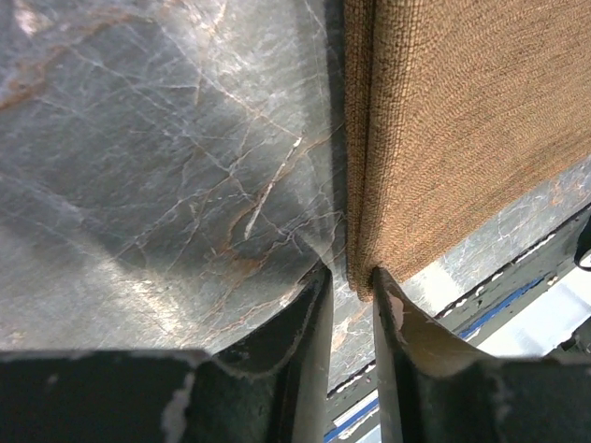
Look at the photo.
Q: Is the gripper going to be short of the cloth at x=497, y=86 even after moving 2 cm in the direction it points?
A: Yes
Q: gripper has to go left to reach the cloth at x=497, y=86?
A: No
